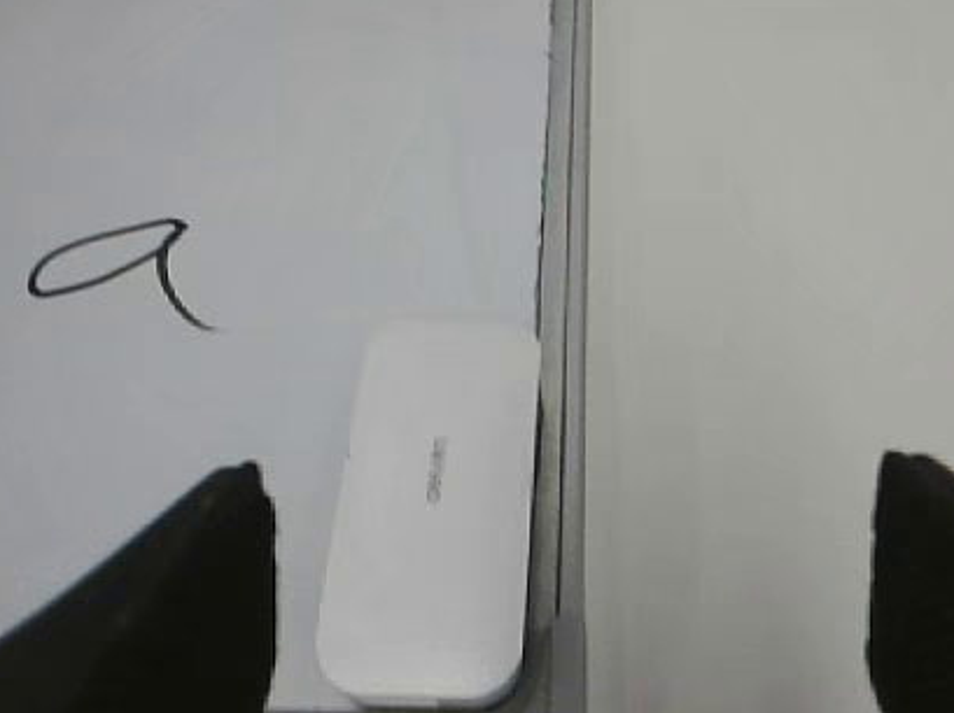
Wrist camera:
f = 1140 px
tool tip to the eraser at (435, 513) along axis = 19.4cm
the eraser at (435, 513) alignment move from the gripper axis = Left 3.8cm, then down 13.2cm
